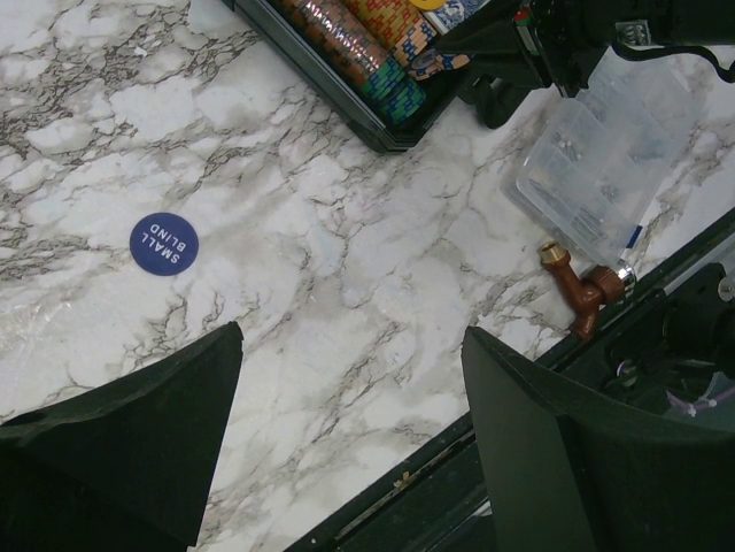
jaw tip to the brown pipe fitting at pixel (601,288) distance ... 380 mm.
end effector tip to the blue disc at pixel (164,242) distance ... 244 mm.
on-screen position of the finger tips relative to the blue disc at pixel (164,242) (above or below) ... Below.
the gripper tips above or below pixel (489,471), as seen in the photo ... Above.
